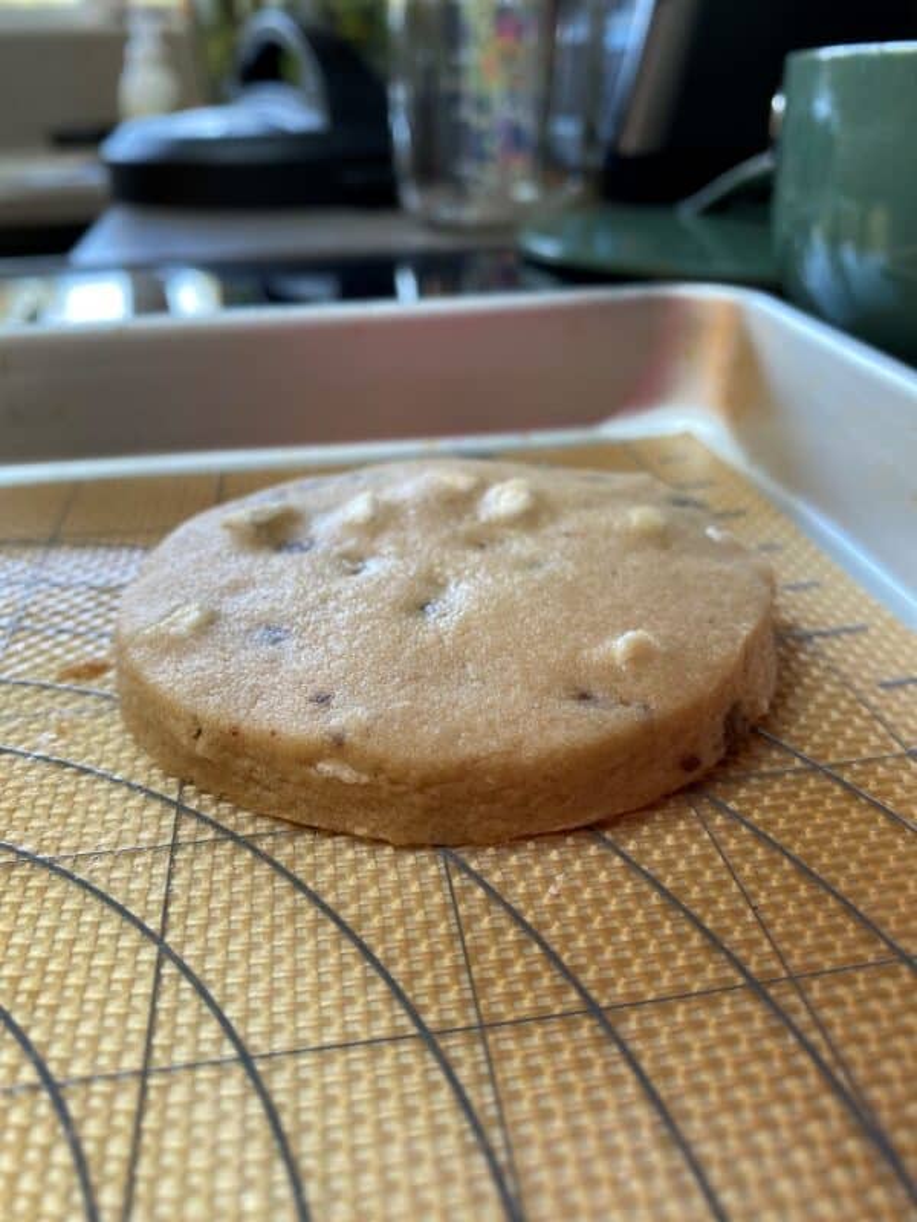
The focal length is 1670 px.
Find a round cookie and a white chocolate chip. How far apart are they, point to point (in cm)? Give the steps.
Round cookie: pixel (447, 648), depth ≈ 18.9 cm
White chocolate chip: pixel (260, 521), depth ≈ 21.5 cm
Gap across the image ≈ 2.9 cm
Depth gap = 21.5 - 18.9 = 2.6 cm
Straight-line distance = √(gap across the image² + depth gap²) = √(2.9² + 2.6²) = 3.9 cm
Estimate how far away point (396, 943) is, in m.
0.167
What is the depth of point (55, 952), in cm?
16.6
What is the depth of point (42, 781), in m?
0.187
